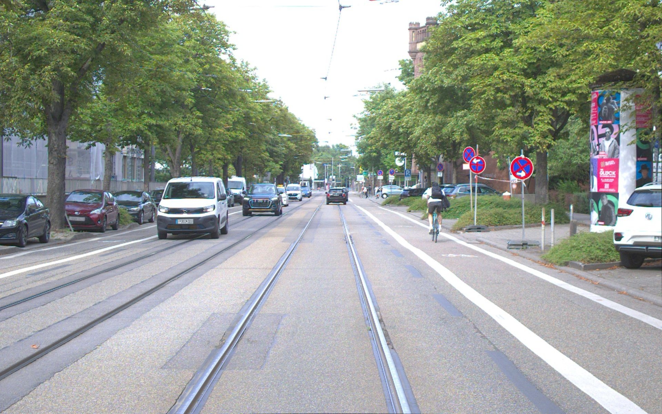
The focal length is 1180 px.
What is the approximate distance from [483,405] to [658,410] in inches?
48.7

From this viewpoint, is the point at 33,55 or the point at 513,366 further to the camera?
the point at 33,55

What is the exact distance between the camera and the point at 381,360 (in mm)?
10428

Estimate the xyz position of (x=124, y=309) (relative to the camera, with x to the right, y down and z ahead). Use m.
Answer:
(-2.49, 1.29, 14.44)

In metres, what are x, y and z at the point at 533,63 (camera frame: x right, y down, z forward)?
(7.16, -4.84, 41.28)

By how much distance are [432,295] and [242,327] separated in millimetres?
4500

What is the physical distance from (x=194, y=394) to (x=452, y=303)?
7.26m

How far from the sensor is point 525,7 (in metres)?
45.6

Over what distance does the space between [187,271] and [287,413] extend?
42.7ft

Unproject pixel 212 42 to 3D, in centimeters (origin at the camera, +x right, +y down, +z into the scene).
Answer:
(-656, -894, 6642)

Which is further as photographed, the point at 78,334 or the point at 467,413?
the point at 78,334

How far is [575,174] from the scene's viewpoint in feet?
202

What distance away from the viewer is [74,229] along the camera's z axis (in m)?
37.4

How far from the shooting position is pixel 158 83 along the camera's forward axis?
157 ft

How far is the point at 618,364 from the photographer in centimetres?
1048

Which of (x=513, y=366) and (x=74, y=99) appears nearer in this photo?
(x=513, y=366)

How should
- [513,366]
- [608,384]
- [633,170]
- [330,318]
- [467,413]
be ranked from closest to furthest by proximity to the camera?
1. [467,413]
2. [608,384]
3. [513,366]
4. [330,318]
5. [633,170]

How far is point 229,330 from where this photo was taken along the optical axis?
40.7 feet

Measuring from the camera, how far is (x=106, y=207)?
4134 cm

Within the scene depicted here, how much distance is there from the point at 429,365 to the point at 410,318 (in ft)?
11.8

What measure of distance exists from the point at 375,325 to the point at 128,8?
76.5 feet

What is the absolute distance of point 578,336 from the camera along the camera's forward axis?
12401 millimetres

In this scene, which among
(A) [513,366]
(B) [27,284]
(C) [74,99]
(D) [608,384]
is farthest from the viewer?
(C) [74,99]
